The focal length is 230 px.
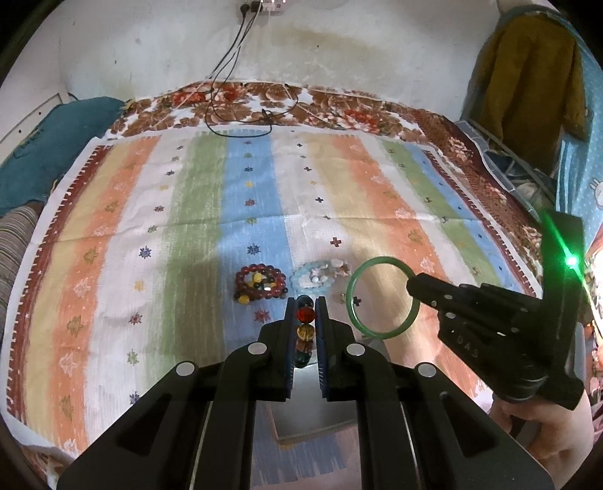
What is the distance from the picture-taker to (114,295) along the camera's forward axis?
262 millimetres

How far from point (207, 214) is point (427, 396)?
0.427 meters

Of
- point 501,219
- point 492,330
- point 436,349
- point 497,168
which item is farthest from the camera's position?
point 497,168

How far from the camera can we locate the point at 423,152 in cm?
78.6

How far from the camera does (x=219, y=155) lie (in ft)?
1.710

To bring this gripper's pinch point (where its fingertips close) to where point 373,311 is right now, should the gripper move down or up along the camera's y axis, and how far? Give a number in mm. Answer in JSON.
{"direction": "down", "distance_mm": 62}

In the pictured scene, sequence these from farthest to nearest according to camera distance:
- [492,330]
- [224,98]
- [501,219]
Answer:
[224,98], [501,219], [492,330]

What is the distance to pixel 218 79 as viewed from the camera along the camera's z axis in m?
0.713

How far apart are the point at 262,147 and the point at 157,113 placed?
48.2 cm

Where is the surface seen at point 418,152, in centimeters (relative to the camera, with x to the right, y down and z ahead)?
(43.7, -37.5, 76.9)

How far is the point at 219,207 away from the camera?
1.372 ft

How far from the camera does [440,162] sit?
2.601 ft

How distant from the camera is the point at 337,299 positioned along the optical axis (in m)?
0.341

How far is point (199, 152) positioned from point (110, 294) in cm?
41.4

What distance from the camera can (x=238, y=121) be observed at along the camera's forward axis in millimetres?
662

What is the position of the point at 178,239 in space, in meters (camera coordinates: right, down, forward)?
(-0.218, -0.017, 0.354)

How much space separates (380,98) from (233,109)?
68.9 centimetres

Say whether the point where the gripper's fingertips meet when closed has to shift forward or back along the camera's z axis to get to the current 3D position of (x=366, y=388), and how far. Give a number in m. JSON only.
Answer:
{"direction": "back", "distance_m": 0.075}

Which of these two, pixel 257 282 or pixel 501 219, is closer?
pixel 257 282

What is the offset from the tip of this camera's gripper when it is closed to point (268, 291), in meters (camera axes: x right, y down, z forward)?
(-0.054, 0.027, 0.199)

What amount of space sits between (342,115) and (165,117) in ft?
2.163

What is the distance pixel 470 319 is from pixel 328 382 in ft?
0.388

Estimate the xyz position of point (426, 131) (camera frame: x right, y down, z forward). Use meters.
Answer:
(0.562, -0.543, 0.869)

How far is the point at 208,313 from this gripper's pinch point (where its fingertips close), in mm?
213

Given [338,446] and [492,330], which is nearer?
[492,330]

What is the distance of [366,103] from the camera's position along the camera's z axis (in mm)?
861

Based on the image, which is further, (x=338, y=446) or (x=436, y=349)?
(x=436, y=349)
